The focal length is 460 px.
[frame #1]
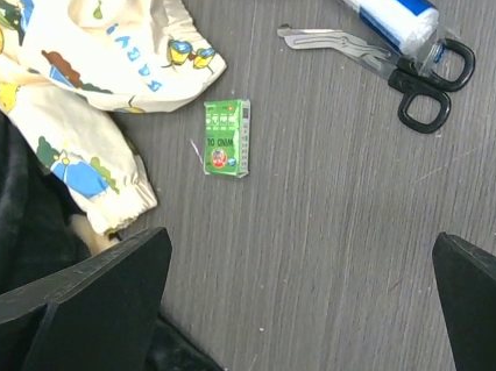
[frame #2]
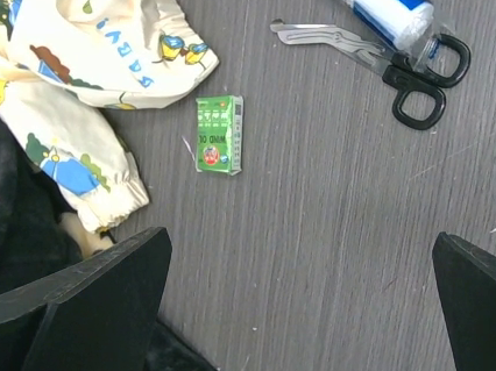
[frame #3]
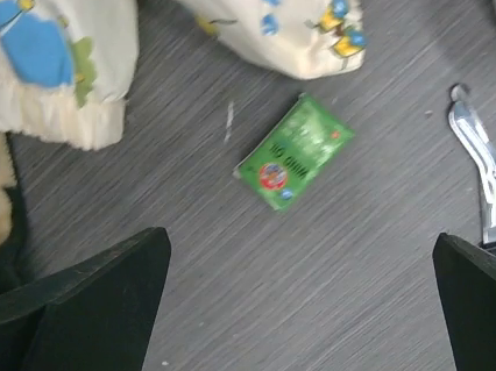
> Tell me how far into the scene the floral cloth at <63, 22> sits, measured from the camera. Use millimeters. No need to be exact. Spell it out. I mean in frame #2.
Three hundred thirty-four millimetres.
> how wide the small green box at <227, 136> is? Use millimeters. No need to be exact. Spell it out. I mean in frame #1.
Thirty-six millimetres.
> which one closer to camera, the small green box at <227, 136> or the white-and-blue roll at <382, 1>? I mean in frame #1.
The white-and-blue roll.
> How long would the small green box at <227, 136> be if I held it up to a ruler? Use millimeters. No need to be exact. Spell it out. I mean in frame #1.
Fifty-nine millimetres.
